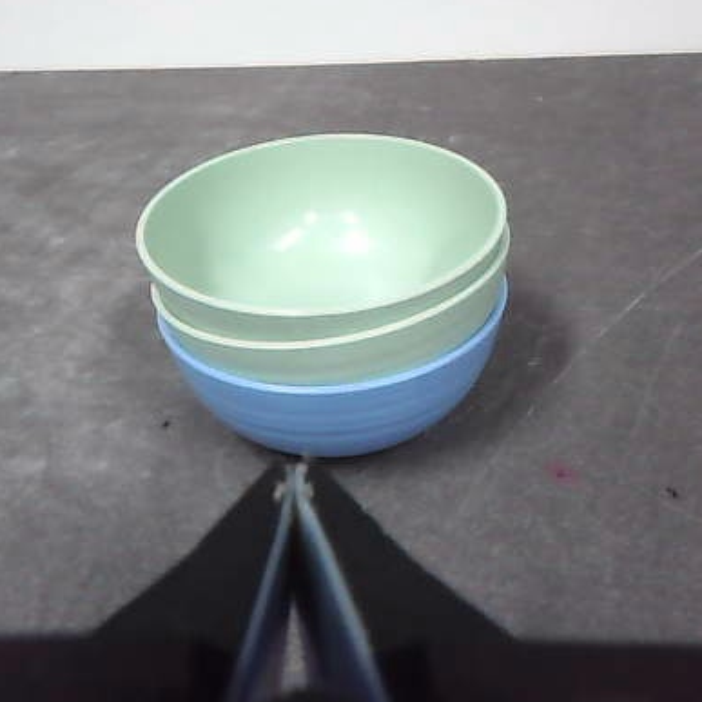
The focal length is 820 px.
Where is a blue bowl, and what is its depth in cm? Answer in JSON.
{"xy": [363, 416], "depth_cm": 27.3}
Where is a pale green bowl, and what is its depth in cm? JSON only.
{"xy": [323, 234], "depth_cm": 36.4}
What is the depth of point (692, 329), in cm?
36.1
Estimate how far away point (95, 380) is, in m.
0.38
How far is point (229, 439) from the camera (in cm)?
33.4
